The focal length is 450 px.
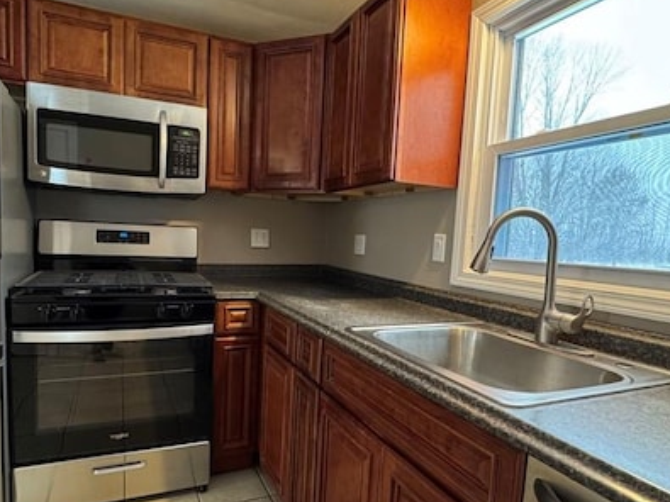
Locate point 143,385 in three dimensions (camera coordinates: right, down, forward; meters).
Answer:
(-0.81, 0.57, 1.84)

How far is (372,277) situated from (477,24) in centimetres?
119

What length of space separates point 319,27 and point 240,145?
796 mm

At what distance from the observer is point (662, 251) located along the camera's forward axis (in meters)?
1.26

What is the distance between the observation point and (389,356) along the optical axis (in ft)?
3.59

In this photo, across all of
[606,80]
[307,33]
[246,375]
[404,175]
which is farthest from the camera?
[307,33]

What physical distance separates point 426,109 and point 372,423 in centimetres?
118

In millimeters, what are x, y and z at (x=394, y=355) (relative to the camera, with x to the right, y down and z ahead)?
(141, 257, 1099)

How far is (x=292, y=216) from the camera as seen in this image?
2805 millimetres

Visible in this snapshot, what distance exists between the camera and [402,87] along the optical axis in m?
1.71

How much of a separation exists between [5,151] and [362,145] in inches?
52.9

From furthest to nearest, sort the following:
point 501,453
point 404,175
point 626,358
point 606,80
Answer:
1. point 404,175
2. point 606,80
3. point 626,358
4. point 501,453

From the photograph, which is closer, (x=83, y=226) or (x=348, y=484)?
(x=348, y=484)

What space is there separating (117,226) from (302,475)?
1.52m

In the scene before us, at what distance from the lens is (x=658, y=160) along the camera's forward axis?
1298mm

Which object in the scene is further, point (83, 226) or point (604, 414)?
point (83, 226)

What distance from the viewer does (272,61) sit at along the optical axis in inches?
91.2

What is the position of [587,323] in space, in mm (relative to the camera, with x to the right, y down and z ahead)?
(717, 211, 1325)

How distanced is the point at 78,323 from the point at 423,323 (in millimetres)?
1298

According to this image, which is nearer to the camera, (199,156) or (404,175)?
(404,175)

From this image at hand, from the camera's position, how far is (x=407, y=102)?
1728mm

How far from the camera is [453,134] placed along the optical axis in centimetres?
184

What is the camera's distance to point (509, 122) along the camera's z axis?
174 cm
